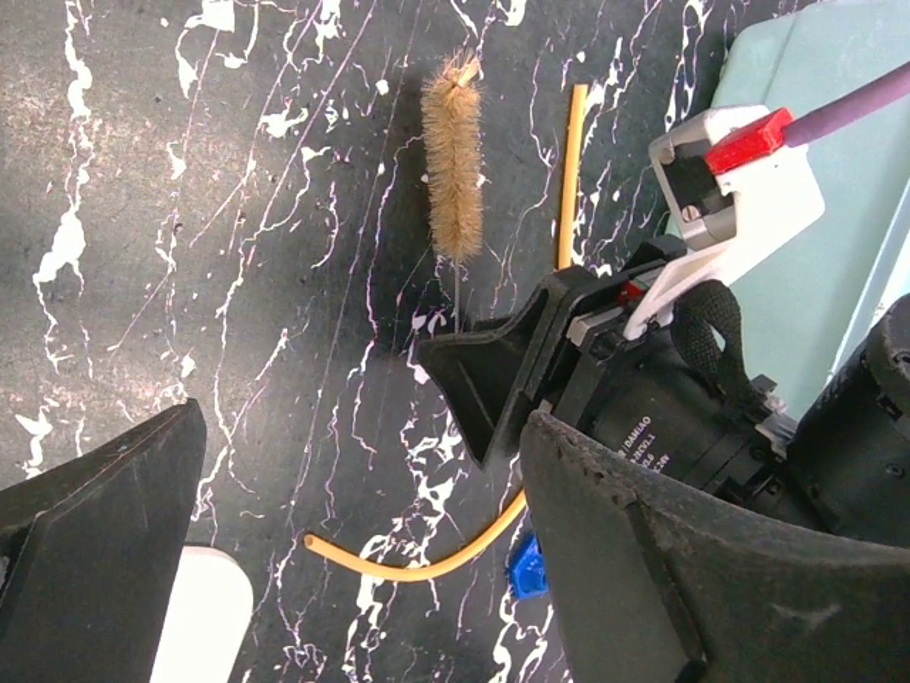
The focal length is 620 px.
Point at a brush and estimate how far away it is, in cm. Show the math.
Location: (451, 93)
Opposite edges: (429, 192), (479, 191)
Size in pixels = √((479 − 429)² + (192 − 191)²) = 50 px
Physical size ≈ 2.4 cm
Depth = focal length × physical size / size in pixels = 620 × 2.4 / 50 = 29.8 cm
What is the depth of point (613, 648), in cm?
9.4
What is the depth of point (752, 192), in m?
0.183
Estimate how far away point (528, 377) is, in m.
0.241
